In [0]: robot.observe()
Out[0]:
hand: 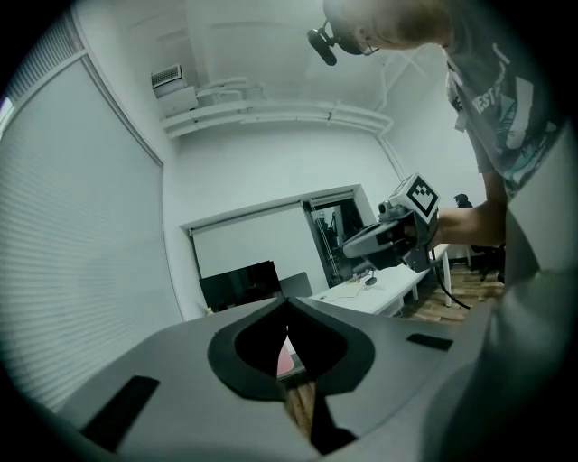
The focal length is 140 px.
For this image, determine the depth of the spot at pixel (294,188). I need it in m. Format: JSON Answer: {"estimate_m": 1.49}
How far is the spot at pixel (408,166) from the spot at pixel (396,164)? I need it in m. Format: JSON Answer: {"estimate_m": 0.27}
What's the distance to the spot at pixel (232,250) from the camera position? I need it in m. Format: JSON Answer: {"estimate_m": 1.36}
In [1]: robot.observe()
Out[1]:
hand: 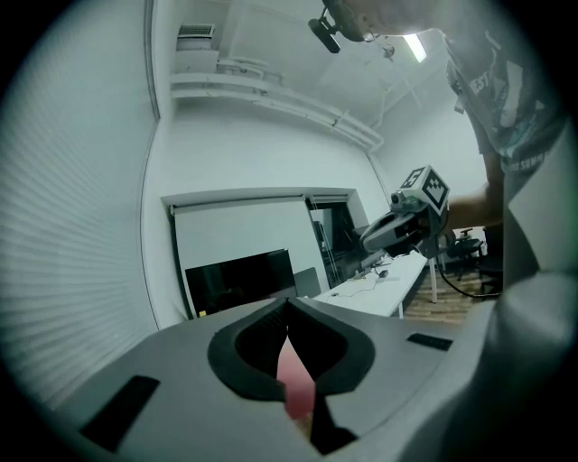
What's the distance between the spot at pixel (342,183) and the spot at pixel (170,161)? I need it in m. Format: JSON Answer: {"estimate_m": 1.94}
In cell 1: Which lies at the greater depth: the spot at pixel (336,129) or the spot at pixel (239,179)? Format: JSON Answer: {"estimate": "spot at pixel (336,129)"}
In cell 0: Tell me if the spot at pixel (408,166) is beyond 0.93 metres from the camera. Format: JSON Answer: {"estimate": true}
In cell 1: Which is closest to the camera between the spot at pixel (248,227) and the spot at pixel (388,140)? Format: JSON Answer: {"estimate": "spot at pixel (248,227)"}
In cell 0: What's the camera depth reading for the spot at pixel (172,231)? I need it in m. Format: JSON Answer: {"estimate_m": 1.03}
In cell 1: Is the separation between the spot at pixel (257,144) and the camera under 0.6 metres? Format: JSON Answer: {"estimate": false}
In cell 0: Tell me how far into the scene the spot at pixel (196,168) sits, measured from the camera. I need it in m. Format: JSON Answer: {"estimate_m": 1.33}
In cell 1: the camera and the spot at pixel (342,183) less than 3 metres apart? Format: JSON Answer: {"estimate": true}
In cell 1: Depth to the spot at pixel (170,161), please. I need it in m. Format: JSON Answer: {"estimate_m": 0.86}
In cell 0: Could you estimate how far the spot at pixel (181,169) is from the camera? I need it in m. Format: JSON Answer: {"estimate_m": 1.29}
